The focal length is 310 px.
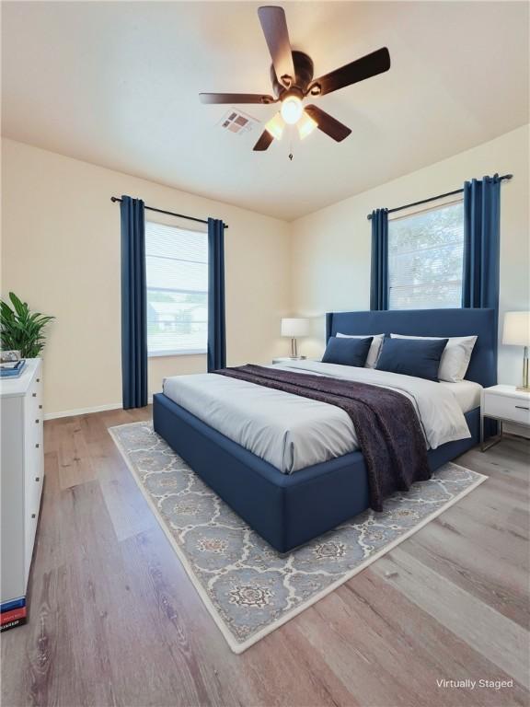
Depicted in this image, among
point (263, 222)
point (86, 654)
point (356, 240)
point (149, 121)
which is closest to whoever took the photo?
point (86, 654)

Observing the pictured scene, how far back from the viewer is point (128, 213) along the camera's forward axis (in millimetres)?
3951

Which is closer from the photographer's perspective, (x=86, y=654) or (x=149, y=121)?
(x=86, y=654)

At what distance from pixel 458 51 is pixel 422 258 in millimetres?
1987

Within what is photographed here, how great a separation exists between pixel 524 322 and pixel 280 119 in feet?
8.42

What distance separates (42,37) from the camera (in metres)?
2.06

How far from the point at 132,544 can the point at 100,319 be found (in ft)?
9.85

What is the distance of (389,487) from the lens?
193 cm

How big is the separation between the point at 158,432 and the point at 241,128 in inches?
117

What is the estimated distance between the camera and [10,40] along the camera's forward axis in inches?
82.0

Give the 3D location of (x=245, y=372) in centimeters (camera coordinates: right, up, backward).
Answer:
(-20, -19, -313)

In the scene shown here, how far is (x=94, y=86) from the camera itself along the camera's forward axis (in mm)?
2447

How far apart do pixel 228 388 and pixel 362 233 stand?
3.25m

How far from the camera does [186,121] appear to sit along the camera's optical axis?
2.83 metres

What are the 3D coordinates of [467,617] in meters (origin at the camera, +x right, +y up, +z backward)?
(0.79, -1.02, -1.22)

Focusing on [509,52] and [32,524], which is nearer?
[32,524]

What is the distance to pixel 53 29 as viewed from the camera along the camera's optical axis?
2004 millimetres

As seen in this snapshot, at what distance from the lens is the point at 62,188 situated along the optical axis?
11.7ft

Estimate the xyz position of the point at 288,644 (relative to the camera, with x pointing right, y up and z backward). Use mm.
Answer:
(83, -1035, -1112)

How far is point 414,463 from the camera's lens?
2.11 meters

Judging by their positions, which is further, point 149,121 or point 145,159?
point 145,159

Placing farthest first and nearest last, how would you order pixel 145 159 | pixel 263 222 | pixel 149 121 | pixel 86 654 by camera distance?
pixel 263 222, pixel 145 159, pixel 149 121, pixel 86 654

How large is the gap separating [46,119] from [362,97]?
111 inches
